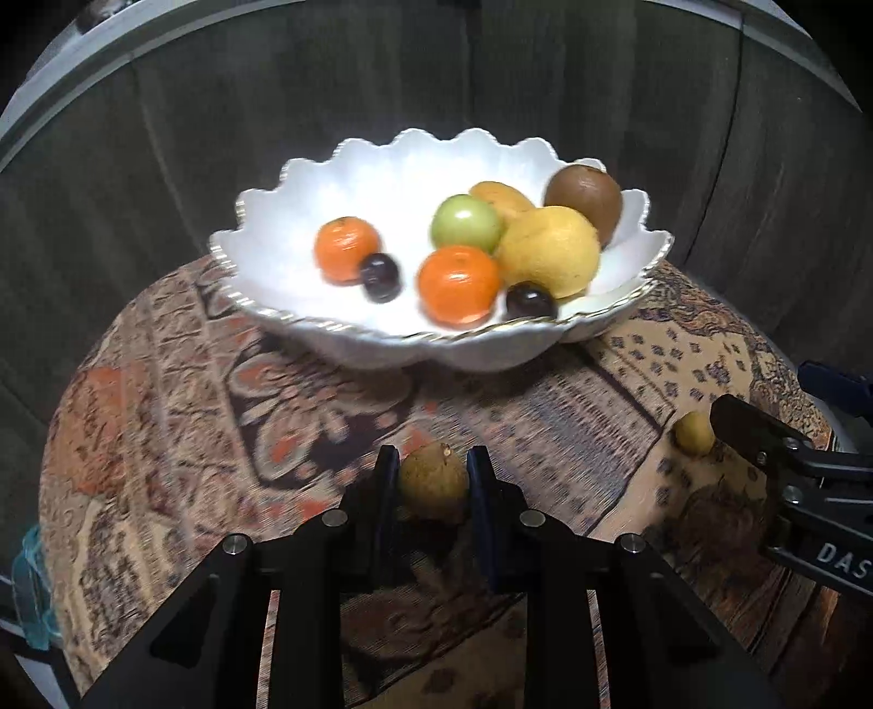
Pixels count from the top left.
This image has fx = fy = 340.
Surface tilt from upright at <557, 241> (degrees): 49°
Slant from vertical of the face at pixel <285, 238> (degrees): 43°
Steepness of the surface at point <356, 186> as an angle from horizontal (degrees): 40°
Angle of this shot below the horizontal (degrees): 51°
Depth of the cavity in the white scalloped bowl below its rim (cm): 6cm
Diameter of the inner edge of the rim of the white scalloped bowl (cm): 27cm
